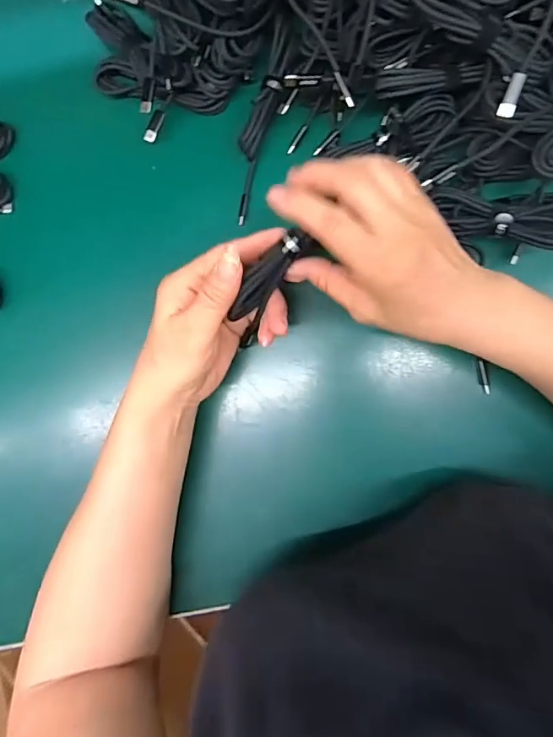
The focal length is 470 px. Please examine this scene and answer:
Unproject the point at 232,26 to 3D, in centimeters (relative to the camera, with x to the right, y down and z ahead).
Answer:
(-3.5, -26.6, 32.7)

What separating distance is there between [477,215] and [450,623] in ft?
0.826

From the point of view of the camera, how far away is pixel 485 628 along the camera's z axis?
243mm

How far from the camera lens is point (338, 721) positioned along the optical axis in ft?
0.785

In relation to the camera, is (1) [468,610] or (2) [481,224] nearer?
(1) [468,610]

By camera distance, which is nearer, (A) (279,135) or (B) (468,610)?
(B) (468,610)

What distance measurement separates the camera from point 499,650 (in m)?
0.231

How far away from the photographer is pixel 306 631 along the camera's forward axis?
28.3 cm

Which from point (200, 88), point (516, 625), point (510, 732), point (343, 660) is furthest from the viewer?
point (200, 88)

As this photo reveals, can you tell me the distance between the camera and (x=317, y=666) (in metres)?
0.265

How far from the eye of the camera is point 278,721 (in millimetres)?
251

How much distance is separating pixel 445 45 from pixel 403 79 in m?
0.043

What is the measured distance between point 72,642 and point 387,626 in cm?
19.5

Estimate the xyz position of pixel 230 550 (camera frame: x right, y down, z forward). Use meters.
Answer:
(-0.035, 0.140, 0.422)

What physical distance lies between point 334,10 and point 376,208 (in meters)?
0.192

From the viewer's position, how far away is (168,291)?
0.955 ft

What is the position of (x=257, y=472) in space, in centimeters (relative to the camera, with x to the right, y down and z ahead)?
(-1.5, 8.2, 42.7)

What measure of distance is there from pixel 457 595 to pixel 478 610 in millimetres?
14

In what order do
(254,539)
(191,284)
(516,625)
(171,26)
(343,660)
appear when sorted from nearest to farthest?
1. (516,625)
2. (343,660)
3. (191,284)
4. (171,26)
5. (254,539)

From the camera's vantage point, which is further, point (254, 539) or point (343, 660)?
point (254, 539)

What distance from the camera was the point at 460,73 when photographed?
298 mm

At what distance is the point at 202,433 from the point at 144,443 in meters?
0.113

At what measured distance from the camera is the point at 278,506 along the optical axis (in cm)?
42.2
